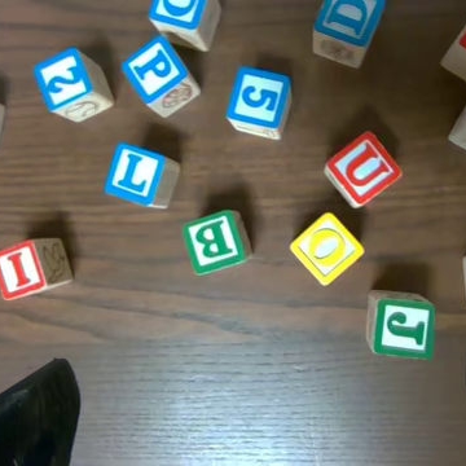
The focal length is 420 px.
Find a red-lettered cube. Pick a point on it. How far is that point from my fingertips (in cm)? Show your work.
Where the fingertips would meet: pixel (257, 385), depth ~ 9.5 cm
Red-lettered cube: pixel (361, 170), depth ~ 22.6 cm
Forward = object depth - fingertip depth = 22.6 - 9.5 = 13.1 cm
Right of the fingertips ~ 5.6 cm
Down from the fingertips ~ -6.8 cm
Distance = sqrt(forward**2 + right**2 + down**2) = sqrt(13.1**2 + 5.6**2 + (-6.8)**2) = 15.8 cm
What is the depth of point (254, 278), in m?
0.264
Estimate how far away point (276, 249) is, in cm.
26.2
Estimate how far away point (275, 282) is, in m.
0.262
